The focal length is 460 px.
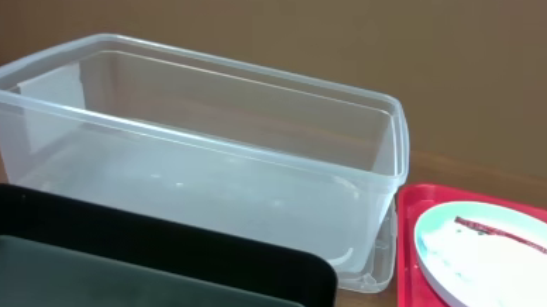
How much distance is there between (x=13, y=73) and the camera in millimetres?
389

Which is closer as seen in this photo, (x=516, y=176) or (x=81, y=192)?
(x=81, y=192)

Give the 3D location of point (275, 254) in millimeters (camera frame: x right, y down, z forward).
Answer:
(2, 71, 322)

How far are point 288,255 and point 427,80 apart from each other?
354mm

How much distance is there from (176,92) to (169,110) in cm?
2.4

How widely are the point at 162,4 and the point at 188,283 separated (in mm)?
392

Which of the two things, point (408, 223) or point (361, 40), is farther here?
point (361, 40)

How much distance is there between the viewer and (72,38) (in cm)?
65.3

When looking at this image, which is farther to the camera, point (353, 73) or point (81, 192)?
point (353, 73)

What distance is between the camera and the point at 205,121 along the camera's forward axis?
512 millimetres

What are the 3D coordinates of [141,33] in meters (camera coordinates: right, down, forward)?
(-0.165, -0.154, 0.628)

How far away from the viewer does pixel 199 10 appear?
598mm

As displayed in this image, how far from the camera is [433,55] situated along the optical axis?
556 millimetres

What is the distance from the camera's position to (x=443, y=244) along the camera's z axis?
1.338 ft

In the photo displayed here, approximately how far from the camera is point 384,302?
0.345 metres

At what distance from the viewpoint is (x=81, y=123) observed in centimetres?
33.4
